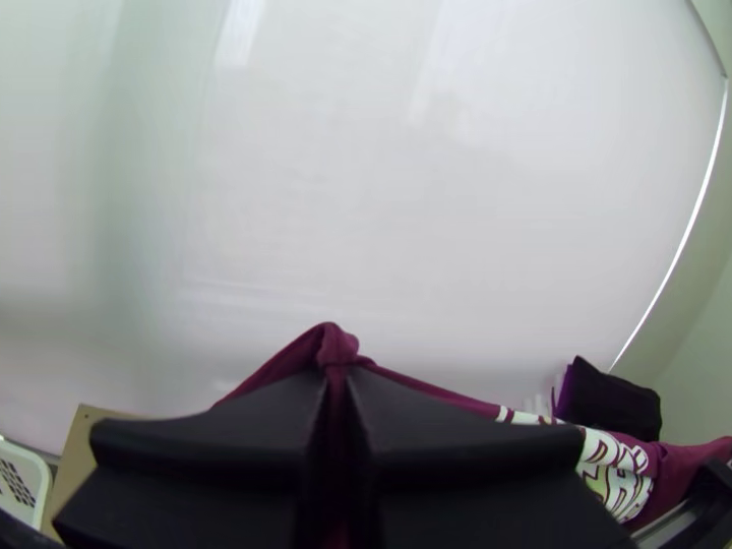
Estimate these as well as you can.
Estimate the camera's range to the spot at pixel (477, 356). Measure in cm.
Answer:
69.1cm.
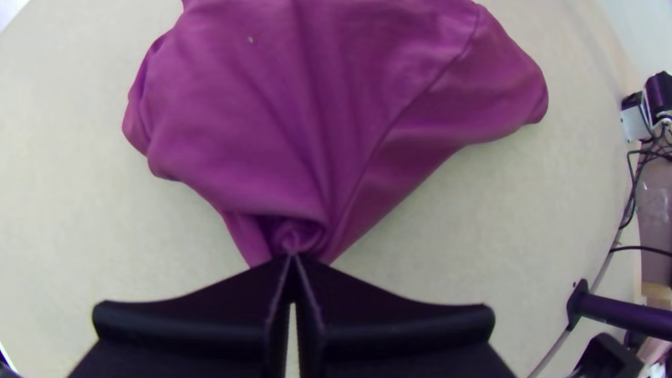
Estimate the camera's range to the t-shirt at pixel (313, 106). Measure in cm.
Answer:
13.7cm.
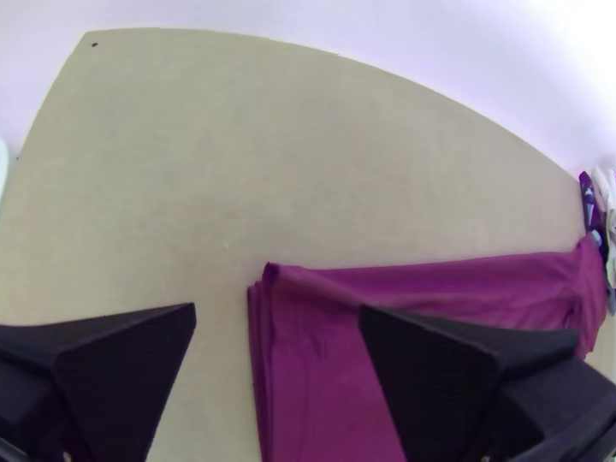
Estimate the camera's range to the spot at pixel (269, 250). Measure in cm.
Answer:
19.4cm.
